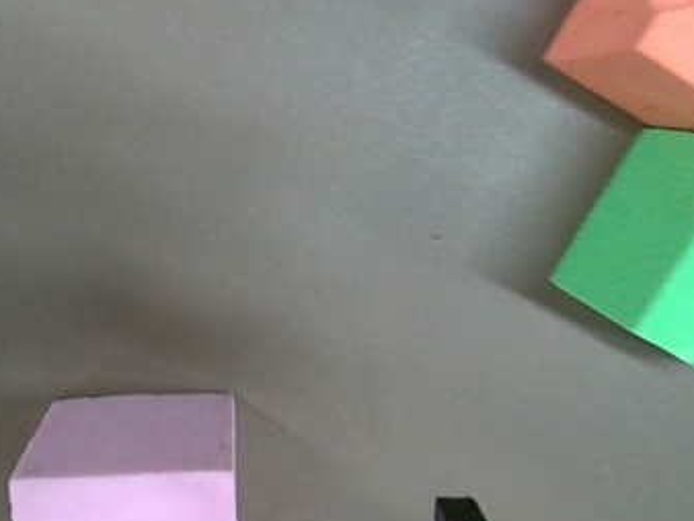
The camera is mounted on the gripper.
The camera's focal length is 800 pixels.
- In this picture, how far from the camera is the spot at pixel (413, 183)?
- Approx. 26.3 cm
- Depth reading at the spot at pixel (341, 359)?
- Approx. 27.2 cm
- Camera-to-spot at pixel (440, 212) range?
- Approx. 26.6 cm
